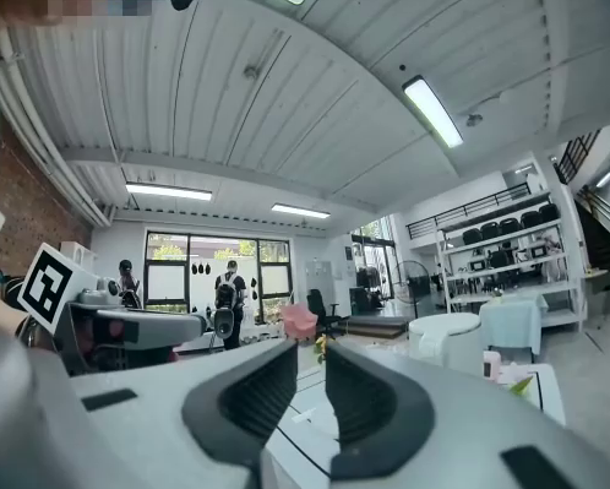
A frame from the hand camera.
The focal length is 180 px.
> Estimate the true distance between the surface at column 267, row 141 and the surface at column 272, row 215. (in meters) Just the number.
2.21
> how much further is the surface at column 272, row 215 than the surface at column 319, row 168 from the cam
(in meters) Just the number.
1.51
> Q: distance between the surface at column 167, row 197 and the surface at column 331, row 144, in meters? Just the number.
2.92
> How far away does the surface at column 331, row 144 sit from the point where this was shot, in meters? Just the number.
2.18
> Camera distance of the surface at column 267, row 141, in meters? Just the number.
2.06
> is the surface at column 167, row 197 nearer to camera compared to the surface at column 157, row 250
Yep
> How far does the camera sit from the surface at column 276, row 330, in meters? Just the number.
4.24
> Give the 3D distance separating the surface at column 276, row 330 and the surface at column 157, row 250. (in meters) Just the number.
3.26
